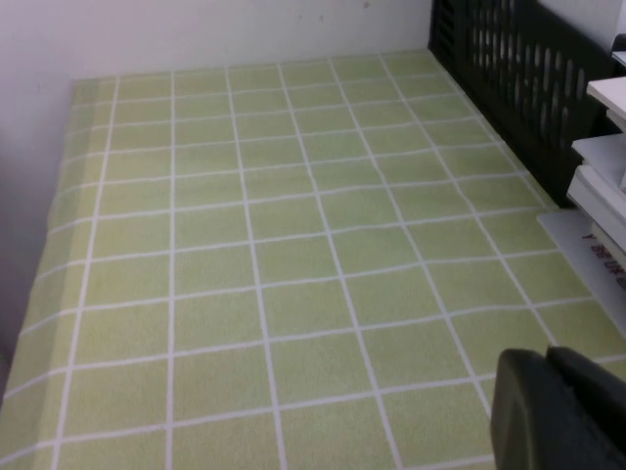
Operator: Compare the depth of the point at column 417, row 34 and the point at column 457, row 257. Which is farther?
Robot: The point at column 417, row 34
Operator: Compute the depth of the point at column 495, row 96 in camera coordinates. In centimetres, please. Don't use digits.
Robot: Forty-seven centimetres
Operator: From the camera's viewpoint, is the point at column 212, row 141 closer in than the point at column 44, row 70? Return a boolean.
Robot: True
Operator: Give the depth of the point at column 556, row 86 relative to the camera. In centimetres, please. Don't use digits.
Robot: Thirty-nine centimetres
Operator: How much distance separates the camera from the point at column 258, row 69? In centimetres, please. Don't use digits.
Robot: Fifty-seven centimetres
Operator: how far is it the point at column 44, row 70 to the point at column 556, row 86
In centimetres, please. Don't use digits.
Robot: Forty-four centimetres
